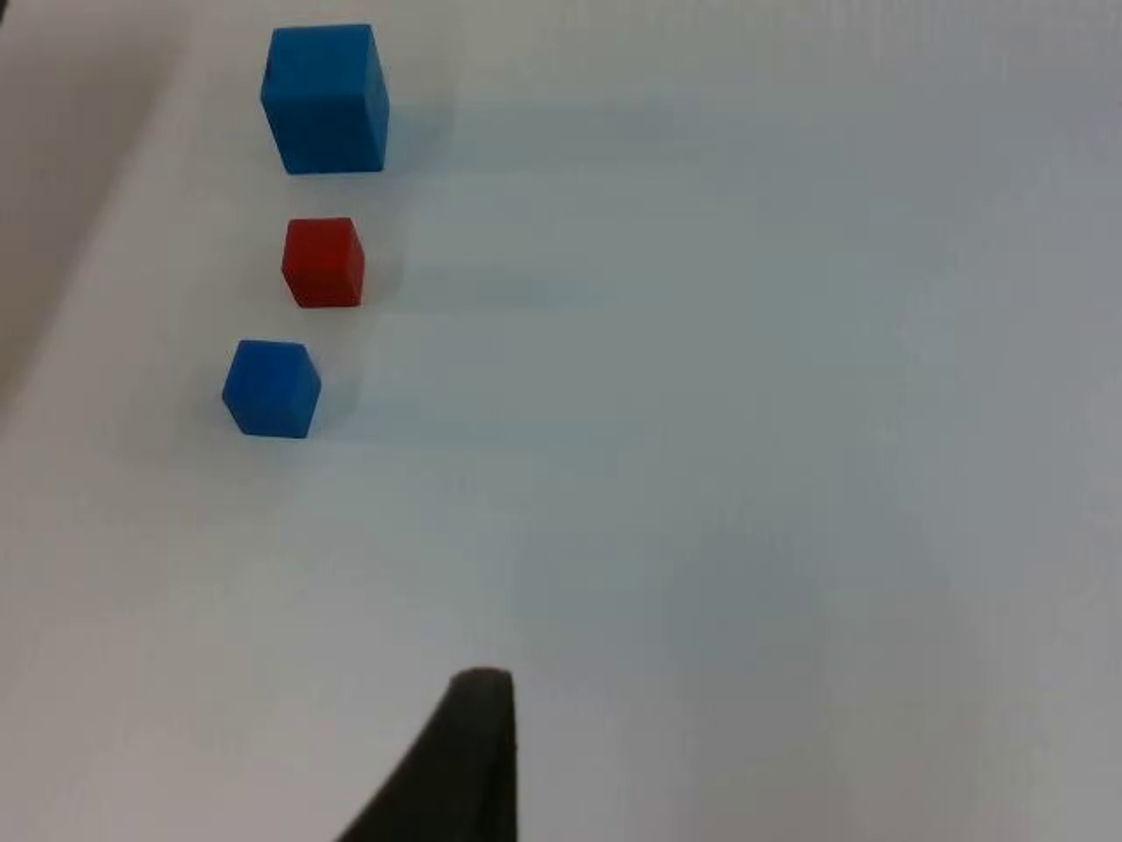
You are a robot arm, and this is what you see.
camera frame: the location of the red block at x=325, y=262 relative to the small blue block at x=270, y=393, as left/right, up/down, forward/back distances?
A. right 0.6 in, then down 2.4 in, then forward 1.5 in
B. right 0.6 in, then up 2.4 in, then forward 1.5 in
B. right 0.6 in, then up 2.4 in, then forward 1.5 in
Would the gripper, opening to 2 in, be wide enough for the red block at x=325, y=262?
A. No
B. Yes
B. Yes
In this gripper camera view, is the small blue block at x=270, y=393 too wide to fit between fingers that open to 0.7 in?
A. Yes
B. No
A. Yes
